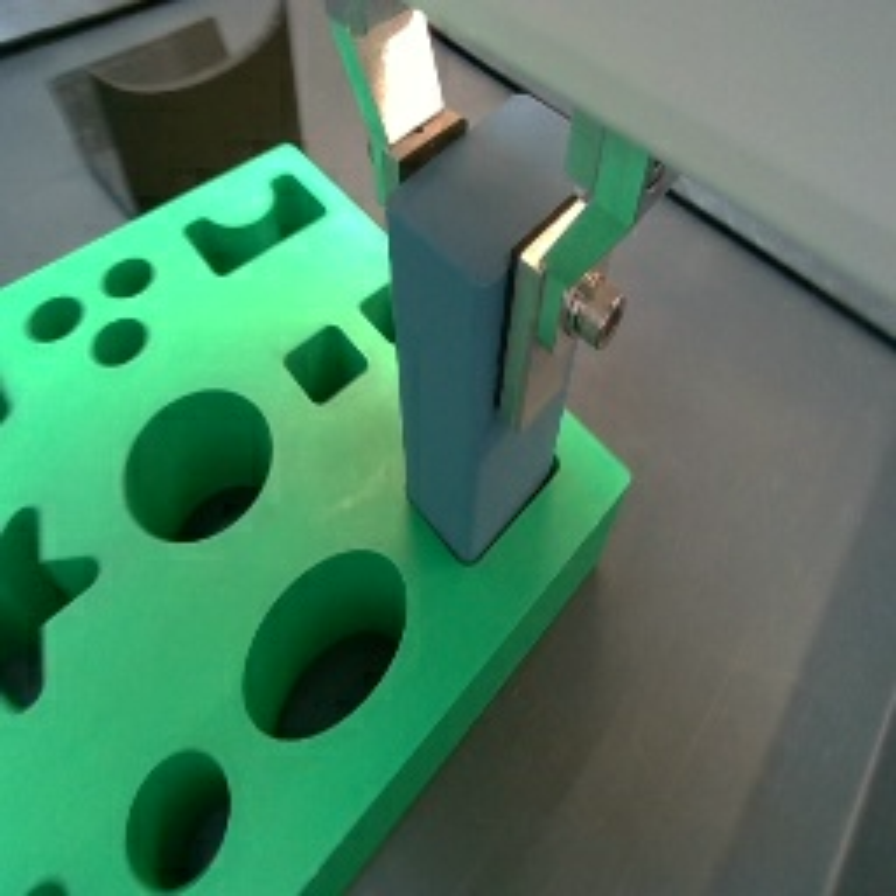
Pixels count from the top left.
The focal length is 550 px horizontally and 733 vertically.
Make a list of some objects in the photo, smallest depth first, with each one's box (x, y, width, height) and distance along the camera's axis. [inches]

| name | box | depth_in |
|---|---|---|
| green shape sorter board | [0, 147, 626, 749] | 6.5 |
| dark block with curved notch | [52, 7, 249, 203] | 12.1 |

